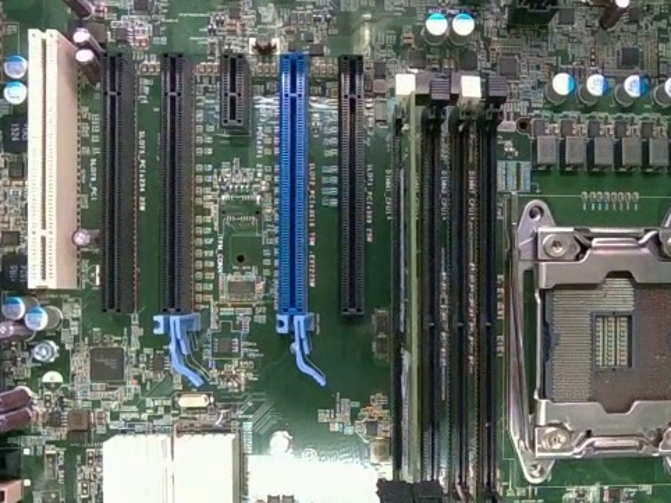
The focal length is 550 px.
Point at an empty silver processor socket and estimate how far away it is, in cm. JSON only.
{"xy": [618, 337], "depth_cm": 20.2}
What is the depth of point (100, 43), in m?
0.19
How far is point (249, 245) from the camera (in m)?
0.20
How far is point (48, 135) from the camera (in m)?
0.18
